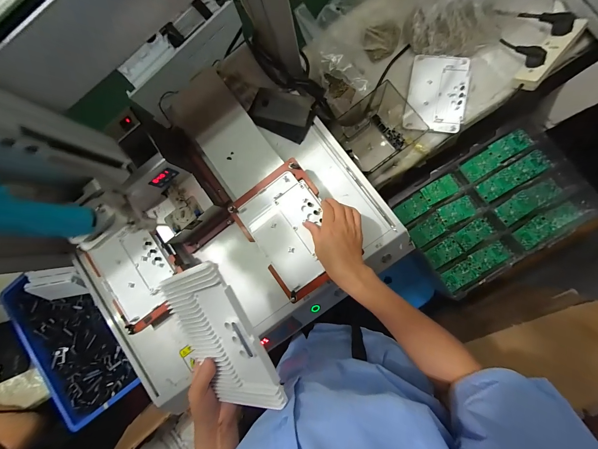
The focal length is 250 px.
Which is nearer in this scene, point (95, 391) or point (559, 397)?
point (559, 397)

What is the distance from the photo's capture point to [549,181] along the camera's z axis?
2.478 ft

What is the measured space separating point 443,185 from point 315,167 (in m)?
0.483

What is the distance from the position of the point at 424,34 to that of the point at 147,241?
0.781 metres

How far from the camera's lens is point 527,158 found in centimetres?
73.9

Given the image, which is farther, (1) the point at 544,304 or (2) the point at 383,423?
(1) the point at 544,304

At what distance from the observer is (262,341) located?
0.531 metres

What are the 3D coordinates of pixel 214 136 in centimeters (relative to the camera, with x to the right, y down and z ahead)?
(-17.7, -18.4, 53.2)

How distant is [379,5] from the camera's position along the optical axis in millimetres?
654

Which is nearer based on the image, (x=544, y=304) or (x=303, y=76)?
(x=303, y=76)

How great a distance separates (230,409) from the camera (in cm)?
36.3

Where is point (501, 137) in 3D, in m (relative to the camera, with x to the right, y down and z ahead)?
(0.607, -0.261, 0.764)

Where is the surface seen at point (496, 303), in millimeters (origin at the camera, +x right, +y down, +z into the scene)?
(777, 308, 1000)

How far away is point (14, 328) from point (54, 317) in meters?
0.105

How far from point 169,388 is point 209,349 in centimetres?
33.9

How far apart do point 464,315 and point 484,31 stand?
2.902ft

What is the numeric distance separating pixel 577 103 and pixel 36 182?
1.098 m

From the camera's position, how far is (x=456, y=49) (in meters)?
0.612

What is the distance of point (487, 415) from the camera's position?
0.238m

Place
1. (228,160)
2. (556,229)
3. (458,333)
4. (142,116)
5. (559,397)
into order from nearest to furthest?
(559,397) → (142,116) → (228,160) → (556,229) → (458,333)

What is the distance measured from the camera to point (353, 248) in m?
0.392

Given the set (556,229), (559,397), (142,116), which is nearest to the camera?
(559,397)

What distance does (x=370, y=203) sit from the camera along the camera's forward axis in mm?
511
